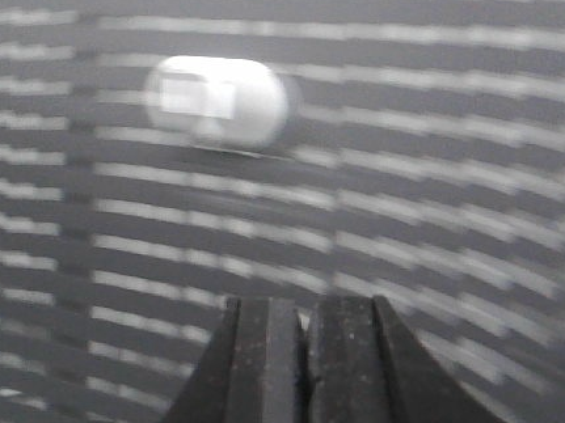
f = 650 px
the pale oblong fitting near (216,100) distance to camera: 230 millimetres
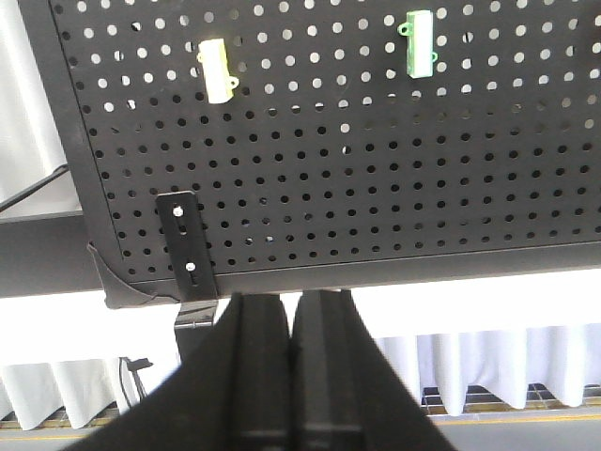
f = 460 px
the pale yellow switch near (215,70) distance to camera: 294 millimetres
